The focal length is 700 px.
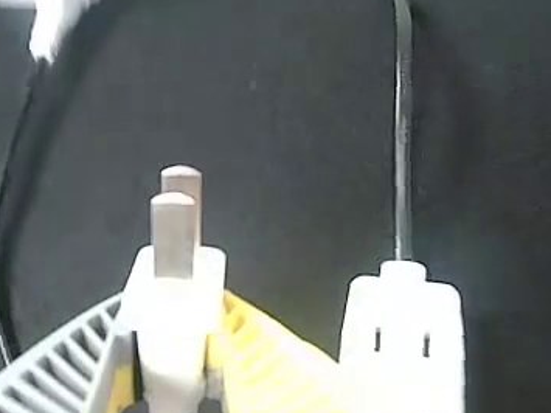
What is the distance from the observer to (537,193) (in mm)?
224

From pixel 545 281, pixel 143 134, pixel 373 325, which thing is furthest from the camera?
pixel 143 134

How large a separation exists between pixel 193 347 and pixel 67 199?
14.1 cm

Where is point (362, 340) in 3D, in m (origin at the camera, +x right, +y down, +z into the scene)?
(0.022, 0.034, 0.182)

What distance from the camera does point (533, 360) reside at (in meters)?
0.200

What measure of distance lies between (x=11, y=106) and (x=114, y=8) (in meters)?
0.057

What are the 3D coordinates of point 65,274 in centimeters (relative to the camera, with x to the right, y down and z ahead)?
(-6.8, 2.2, 22.3)

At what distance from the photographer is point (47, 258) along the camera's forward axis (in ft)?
0.741

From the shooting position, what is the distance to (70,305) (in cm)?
21.8

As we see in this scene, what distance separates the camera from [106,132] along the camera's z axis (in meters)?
0.248

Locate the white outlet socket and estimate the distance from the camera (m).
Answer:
(402, 368), 0.177 m

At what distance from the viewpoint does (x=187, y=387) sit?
11.2 cm

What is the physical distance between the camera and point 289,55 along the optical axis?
25.8 centimetres

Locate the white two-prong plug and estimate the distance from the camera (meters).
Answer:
(169, 359), 0.109 meters

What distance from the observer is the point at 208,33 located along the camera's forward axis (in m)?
0.265

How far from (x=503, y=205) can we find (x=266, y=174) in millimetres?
73

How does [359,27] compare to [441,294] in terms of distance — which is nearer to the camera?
[441,294]

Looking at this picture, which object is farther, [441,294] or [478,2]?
[478,2]

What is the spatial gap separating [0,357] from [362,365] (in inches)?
4.38
